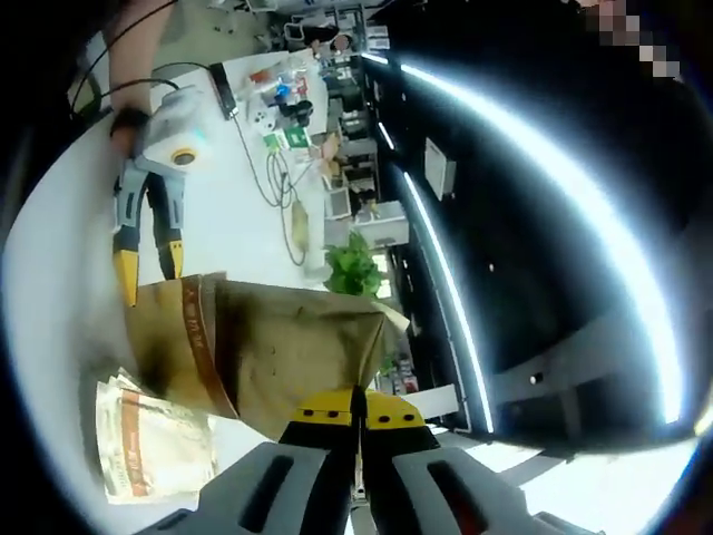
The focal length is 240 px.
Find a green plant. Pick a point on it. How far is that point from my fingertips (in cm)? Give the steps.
Where the fingertips would meet: pixel (388, 370), depth ~ 12.8 cm
Green plant: pixel (354, 272), depth ~ 84.7 cm
Forward = object depth - fingertip depth = 84.7 - 12.8 = 71.9 cm
Right of the fingertips ~ -6.2 cm
Down from the fingertips ~ -6.2 cm
Total distance = sqrt(forward**2 + right**2 + down**2) = sqrt(71.9**2 + (-6.2)**2 + (-6.2)**2) = 72.4 cm
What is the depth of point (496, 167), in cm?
241.8
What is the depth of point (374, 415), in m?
0.083
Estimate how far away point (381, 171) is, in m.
5.717
